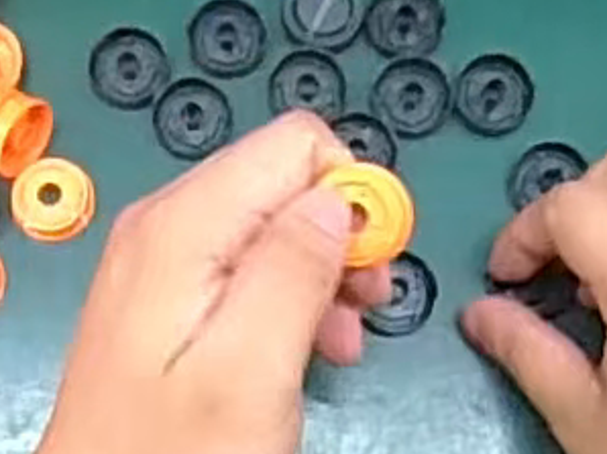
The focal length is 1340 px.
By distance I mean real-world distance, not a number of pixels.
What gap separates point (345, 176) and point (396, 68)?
0.377 ft

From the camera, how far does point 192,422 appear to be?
0.296 meters

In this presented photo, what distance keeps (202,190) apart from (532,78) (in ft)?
0.499

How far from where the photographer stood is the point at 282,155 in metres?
0.322

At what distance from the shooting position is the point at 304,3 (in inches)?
16.91

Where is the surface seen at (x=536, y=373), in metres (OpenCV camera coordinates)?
(0.066, 0.041, 0.378)

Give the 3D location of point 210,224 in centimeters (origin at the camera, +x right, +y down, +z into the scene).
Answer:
(-2.2, 0.0, 31.4)

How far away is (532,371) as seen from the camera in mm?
379

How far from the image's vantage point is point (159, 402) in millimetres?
298

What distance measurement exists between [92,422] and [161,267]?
0.040 meters

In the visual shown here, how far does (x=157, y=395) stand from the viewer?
299mm

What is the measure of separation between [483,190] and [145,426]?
0.164 metres

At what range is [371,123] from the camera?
42.3 cm

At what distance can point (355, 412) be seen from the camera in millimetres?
405

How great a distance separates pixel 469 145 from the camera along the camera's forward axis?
427 millimetres

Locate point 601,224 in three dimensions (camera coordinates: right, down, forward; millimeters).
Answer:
(79, -1, 354)
